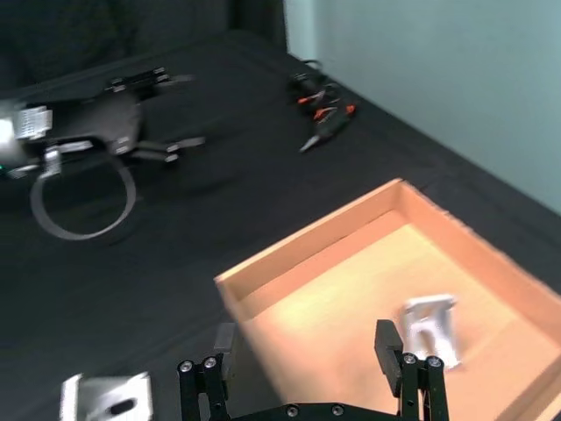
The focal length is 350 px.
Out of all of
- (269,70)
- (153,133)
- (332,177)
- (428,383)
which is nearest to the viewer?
(428,383)

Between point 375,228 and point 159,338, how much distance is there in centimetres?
22.6

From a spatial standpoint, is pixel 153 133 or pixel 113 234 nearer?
pixel 113 234

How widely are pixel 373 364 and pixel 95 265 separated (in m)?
0.272

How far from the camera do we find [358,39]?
2.875 feet

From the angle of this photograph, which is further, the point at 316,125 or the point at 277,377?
the point at 316,125

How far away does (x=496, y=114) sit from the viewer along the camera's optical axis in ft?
2.118

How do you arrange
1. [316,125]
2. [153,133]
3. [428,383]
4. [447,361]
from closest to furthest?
[428,383] < [447,361] < [316,125] < [153,133]

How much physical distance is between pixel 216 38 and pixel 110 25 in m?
0.214

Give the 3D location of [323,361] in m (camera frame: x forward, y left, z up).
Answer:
(0.266, -0.034, -0.116)

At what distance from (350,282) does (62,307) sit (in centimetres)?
26.0

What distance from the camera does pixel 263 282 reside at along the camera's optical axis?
31.1cm

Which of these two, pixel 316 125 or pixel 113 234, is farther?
pixel 316 125

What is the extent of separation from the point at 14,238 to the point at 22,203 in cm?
5.5

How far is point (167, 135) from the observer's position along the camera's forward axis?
484 mm

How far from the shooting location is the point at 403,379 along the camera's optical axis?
12.7 centimetres

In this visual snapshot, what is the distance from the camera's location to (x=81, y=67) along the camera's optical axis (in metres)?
0.724

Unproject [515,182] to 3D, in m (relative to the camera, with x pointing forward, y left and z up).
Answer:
(0.671, -0.464, 0.056)

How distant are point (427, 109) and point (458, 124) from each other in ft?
0.279

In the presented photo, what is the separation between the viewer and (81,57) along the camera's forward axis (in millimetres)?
712

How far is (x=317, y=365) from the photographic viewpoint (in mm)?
264

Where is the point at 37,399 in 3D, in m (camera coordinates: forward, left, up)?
(0.257, 0.181, -0.141)

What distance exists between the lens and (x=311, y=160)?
0.433m
